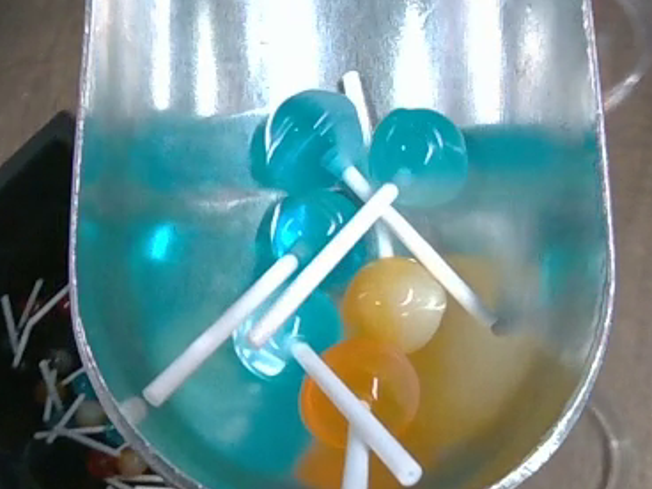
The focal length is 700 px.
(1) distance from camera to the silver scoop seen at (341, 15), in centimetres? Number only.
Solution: 11.6
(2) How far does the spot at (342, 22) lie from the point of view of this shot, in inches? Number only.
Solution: 4.6
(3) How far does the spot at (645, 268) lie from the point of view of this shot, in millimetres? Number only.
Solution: 312
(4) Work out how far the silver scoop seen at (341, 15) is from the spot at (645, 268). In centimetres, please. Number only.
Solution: 24.9
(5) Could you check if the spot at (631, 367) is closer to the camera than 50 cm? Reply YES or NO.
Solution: YES
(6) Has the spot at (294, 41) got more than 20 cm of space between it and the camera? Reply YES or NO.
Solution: NO
